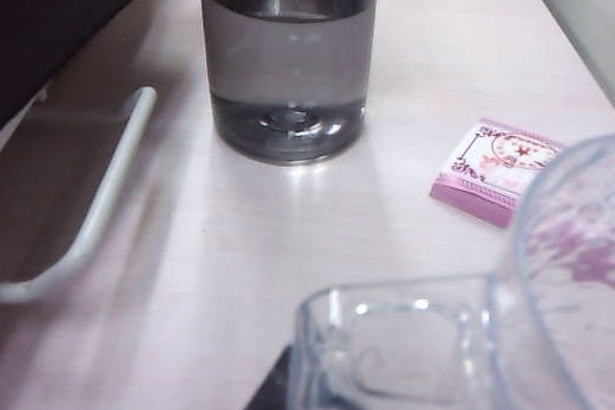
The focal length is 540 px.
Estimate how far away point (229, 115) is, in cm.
22.7
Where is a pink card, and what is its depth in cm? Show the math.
Position in the image: (484, 179)
Edge pixels: (458, 143), (525, 190)
Apparent size = sqrt((525 - 458)^2 + (190 - 143)^2) = 82 px
Real size ≈ 3.5 cm
Depth = focal length * real size / apparent size = 540 * 3.5 / 82 = 23.0 cm
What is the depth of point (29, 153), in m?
0.221
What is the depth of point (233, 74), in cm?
21.3
